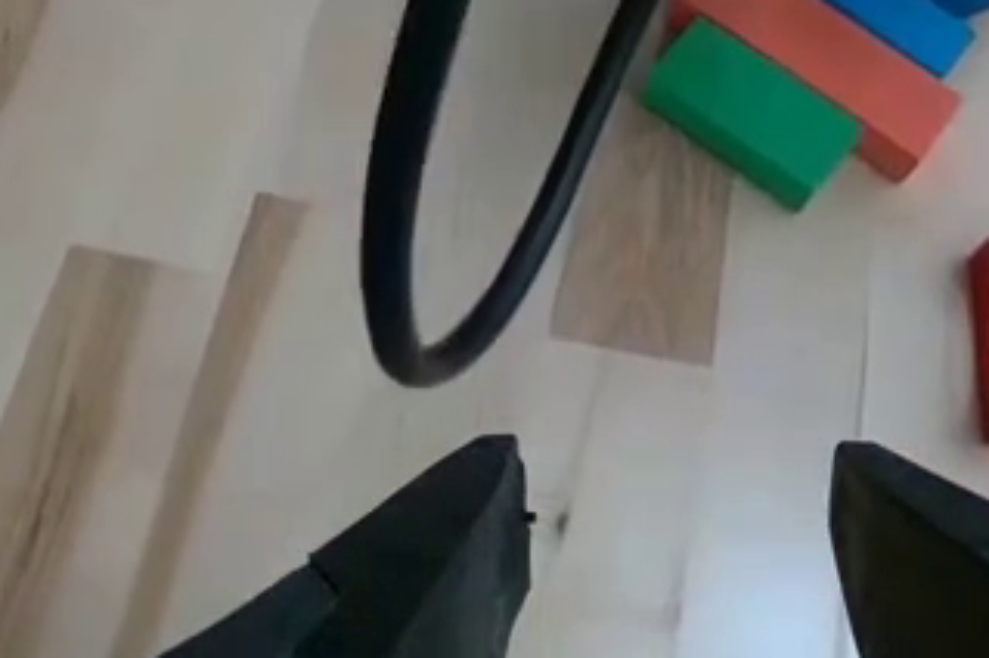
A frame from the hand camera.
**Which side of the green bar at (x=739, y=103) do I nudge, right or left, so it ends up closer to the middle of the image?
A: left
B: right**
B

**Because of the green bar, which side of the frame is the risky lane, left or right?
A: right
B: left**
A

